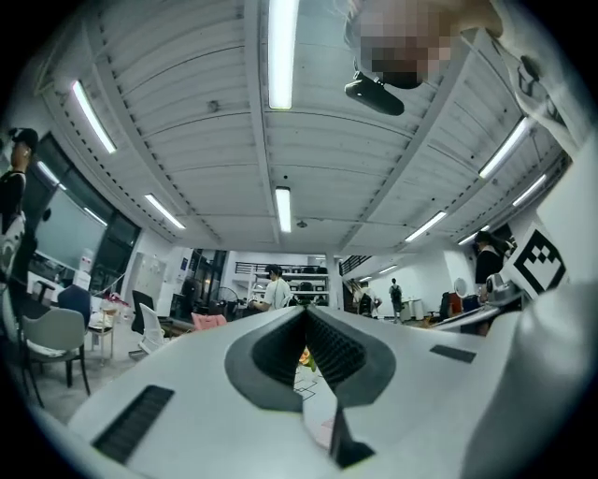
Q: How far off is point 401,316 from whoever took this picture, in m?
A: 4.317 m
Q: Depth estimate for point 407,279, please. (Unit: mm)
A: 4489 mm
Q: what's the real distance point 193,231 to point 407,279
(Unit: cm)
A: 728.2 cm
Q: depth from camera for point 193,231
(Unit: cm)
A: 335.5 cm
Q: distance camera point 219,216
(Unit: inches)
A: 111.9 in
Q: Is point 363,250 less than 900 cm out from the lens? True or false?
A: true
